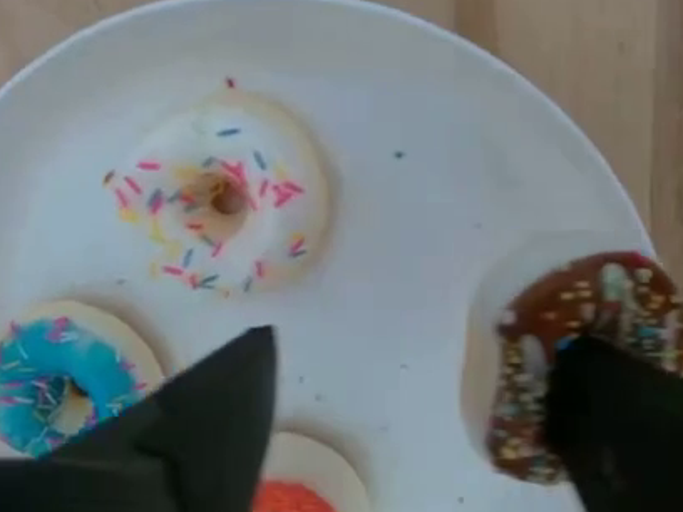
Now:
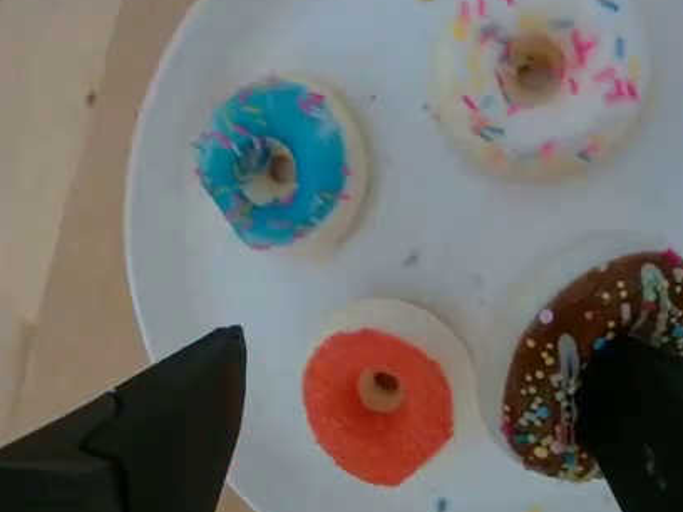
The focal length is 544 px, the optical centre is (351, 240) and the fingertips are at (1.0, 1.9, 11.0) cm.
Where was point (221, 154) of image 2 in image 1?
[14, 411]
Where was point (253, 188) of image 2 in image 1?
[64, 419]
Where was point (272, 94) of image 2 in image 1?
[20, 342]
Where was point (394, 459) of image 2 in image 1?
out of view
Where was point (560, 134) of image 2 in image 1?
[263, 250]
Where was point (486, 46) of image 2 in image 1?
[161, 212]
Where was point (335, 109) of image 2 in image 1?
[85, 319]
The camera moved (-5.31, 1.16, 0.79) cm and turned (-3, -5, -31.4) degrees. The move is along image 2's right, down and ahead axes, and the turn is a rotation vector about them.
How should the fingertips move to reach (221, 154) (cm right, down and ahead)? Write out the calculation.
Same point in image 1: (14, 411)
Lens distortion: small
Without the rotation = (14, 411) rotated by (3, 5, 31.4) degrees = (47, 198)
Parallax in x = 47 − 221 = -174 px
Pixels from centre = 47 − 351 = -304 px
Depth = (focal length × move right − pixels from centre × move ahead) / parallax = (544 × (-5.31) − (-304) × 0.79) / (-174) = (-2888.64 − (-240.16)) / (-174) = -2648.48 / (-174) = 15.2 cm
Right of the camera = (x − centre x) × depth / focal length = (221 − 351) × 15.2 / 544 = -3.6 cm
Down from the camera = (y − centre y) × depth / focal length = (154 − 240) × 15.2 / 544 = -2.4 cm
From the fingertips = (right, down, depth) − fingertips = (-3.6, -2.4, 15.2) − (1.0, 1.9, 11.0) = (-4.6, -4.3, 4.2) cm
Is that point where the fingertips would close? no
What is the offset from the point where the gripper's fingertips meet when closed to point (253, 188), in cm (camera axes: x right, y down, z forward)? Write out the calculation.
Same point in image 1: (64, 419)
Lens distortion: small
Without the rotation = (64, 419) rotated by (3, 5, 31.4) degrees = (82, 229)
Parallax in x = 82 − 253 = -171 px
Pixels from centre = 82 − 351 = -269 px
Depth = (focal length × move right − pixels from centre × move ahead) / parallax = (544 × (-5.31) − (-269) × 0.79) / (-171) = (-2888.64 − (-212.51)) / (-171) = -2676.13 / (-171) = 15.6 cm
Right of the camera = (x − centre x) × depth / focal length = (253 − 351) × 15.6 / 544 = -2.8 cm
Down from the camera = (y − centre y) × depth / focal length = (188 − 240) × 15.6 / 544 = -1.5 cm
From the fingertips = (right, down, depth) − fingertips = (-2.8, -1.5, 15.6) − (1.0, 1.9, 11.0) = (-3.8, -3.4, 4.6) cm
Is that point where the fingertips would close? no
